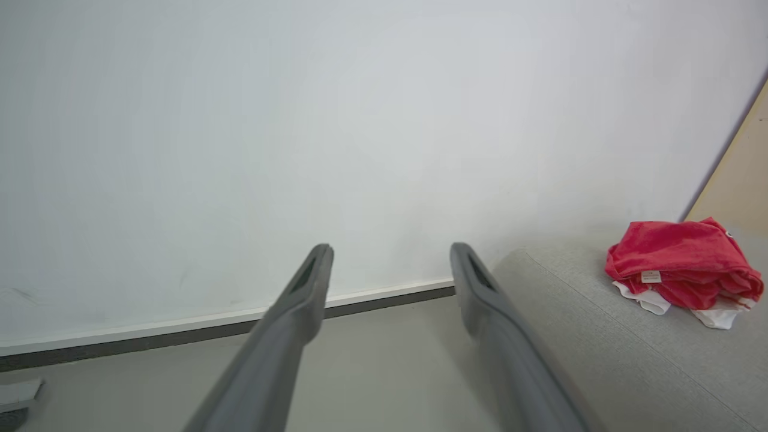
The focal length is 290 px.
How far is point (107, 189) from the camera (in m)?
0.455
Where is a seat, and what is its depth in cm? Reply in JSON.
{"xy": [575, 324], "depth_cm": 47.4}
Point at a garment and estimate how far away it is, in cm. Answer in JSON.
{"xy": [678, 257], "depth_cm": 40.5}
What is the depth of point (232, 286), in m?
0.630
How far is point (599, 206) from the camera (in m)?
1.025
